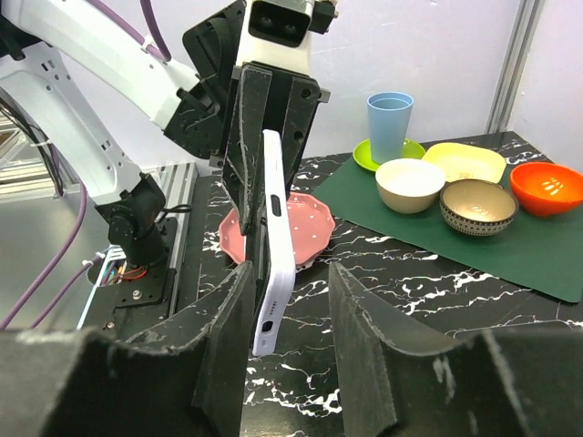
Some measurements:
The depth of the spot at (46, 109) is sixteen inches.
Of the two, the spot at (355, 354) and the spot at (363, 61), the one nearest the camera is the spot at (355, 354).
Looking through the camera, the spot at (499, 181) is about twenty-seven inches away.
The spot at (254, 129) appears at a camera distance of ten inches.
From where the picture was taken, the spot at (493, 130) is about thirty-four inches away.
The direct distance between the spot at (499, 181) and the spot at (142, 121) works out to twenty-nine inches.
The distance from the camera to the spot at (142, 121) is thirty inches.
